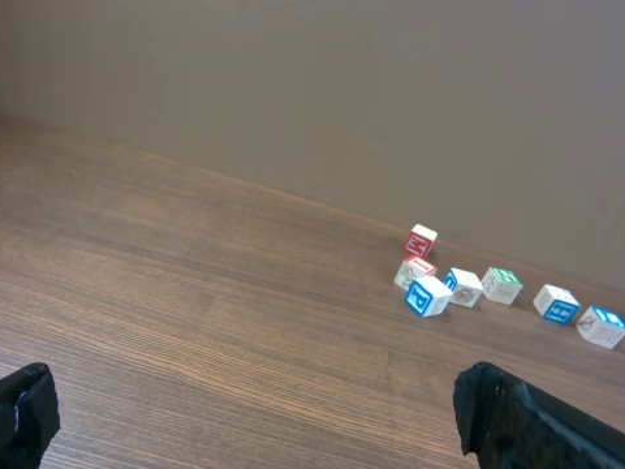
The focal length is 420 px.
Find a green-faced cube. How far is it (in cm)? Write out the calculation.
Location: (501, 284)
Opposite edges: (497, 301), (505, 270)
Size in pixels = sqrt((505 - 497)**2 + (301 - 270)**2) = 32 px
True size ~ 3.9 cm
Distance from the camera = focal length * true size / size in pixels = 420 * 3.9 / 32 = 51.2 cm
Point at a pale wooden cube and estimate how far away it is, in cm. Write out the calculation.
Location: (603, 327)
Opposite edges: (594, 342), (610, 312)
Size in pixels = sqrt((610 - 594)**2 + (342 - 312)**2) = 34 px
True size ~ 3.8 cm
Distance from the camera = focal length * true size / size in pixels = 420 * 3.8 / 34 = 46.9 cm
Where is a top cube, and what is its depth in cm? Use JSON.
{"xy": [423, 235], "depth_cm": 54.9}
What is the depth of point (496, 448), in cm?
8.4
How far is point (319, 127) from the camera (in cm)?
59.2
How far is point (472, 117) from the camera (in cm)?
55.4
